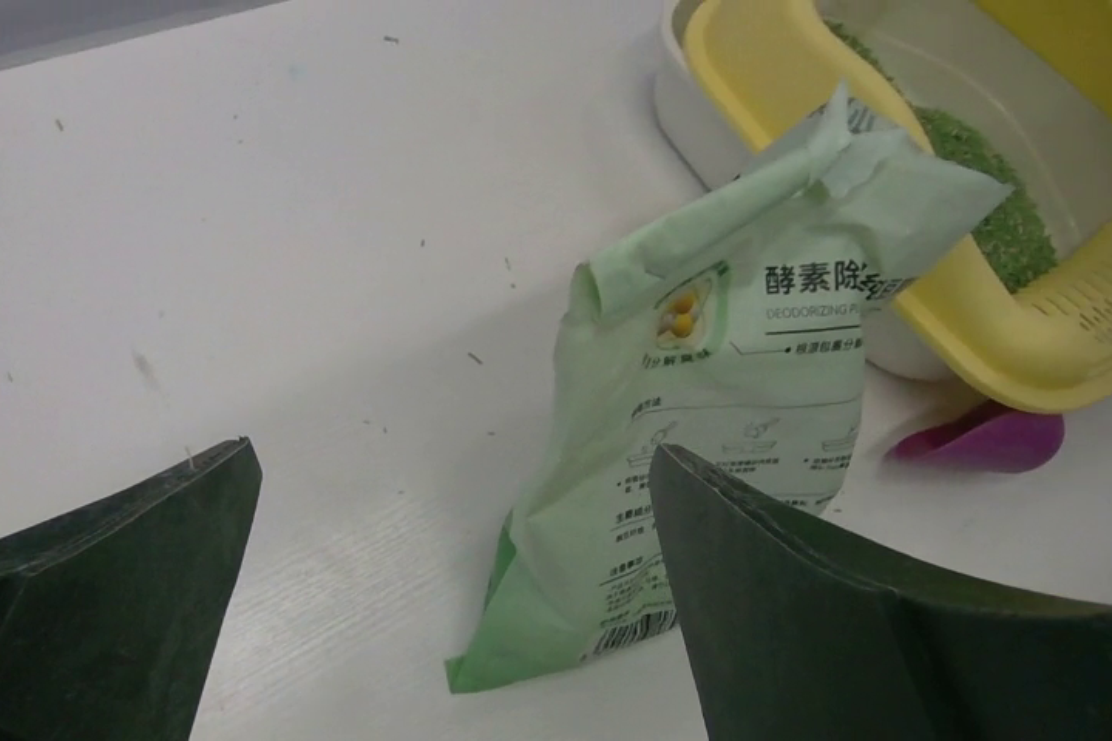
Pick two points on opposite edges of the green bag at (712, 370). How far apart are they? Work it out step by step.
Real size ≈ 26.9 cm
Endpoints: (540, 673), (849, 131)
Size in the image = sqrt((849 - 540)^2 + (673 - 131)^2) = 624 px
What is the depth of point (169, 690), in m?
0.108
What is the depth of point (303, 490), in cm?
38.8
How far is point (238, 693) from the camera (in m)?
0.342
